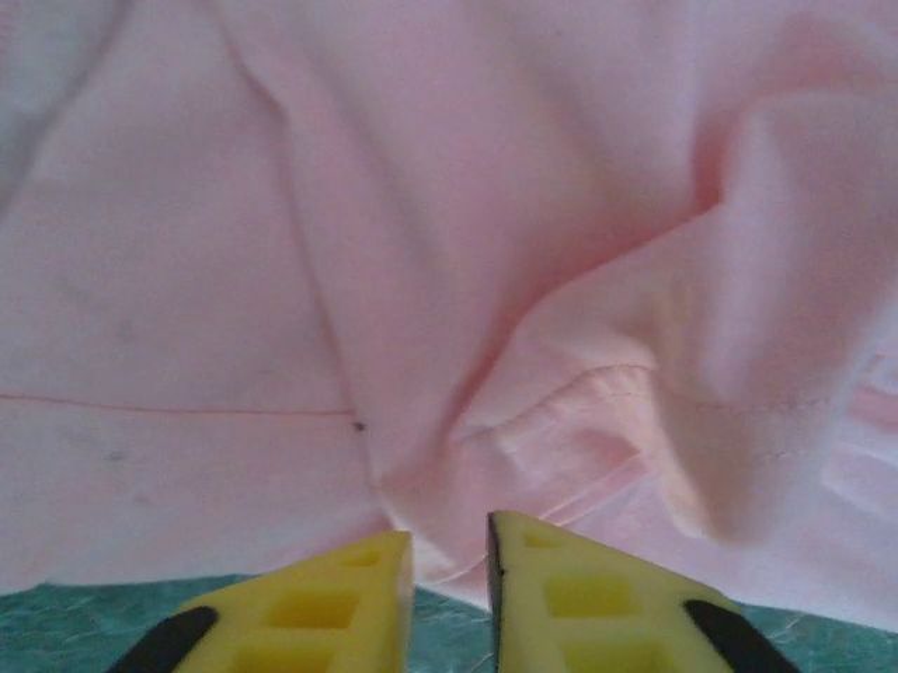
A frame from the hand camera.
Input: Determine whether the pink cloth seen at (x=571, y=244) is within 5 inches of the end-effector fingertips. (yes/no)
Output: Yes
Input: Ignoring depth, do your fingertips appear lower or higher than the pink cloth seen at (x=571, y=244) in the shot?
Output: Lower
